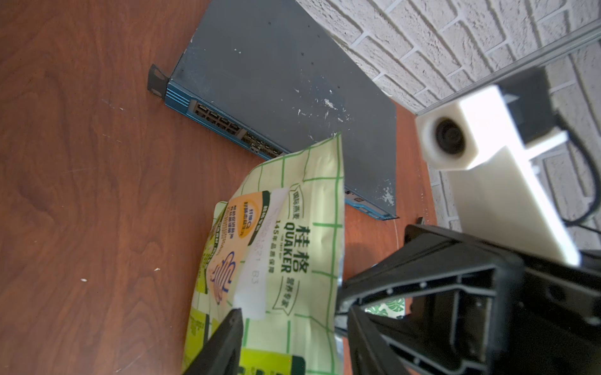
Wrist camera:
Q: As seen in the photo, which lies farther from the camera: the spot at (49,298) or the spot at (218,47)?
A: The spot at (218,47).
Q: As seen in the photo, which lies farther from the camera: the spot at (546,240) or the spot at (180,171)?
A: The spot at (180,171).
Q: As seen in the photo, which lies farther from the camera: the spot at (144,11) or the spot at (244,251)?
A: The spot at (144,11).
